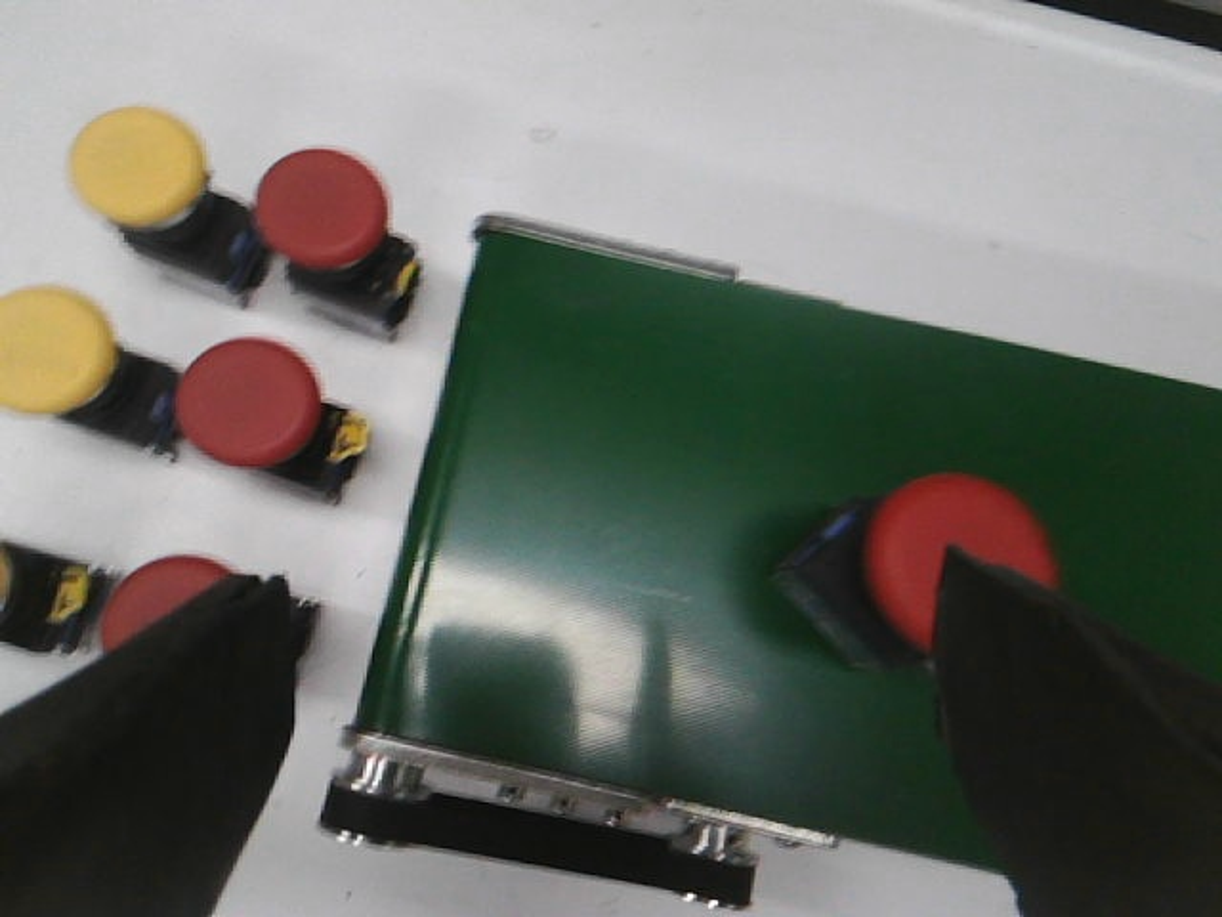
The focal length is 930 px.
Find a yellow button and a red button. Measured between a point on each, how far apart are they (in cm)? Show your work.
Yellow button: at (138, 163), depth ≈ 26.8 cm
Red button: at (319, 201), depth ≈ 27.0 cm
Gap across the image ≈ 5.2 cm
Depth gap = 27.0 - 26.8 = 0.2 cm
Straight-line distance = √(gap across the image² + depth gap²) = √(5.2² + 0.2²) = 5.2 cm
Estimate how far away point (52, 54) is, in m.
0.357
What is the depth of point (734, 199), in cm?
36.5
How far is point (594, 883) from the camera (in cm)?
30.2
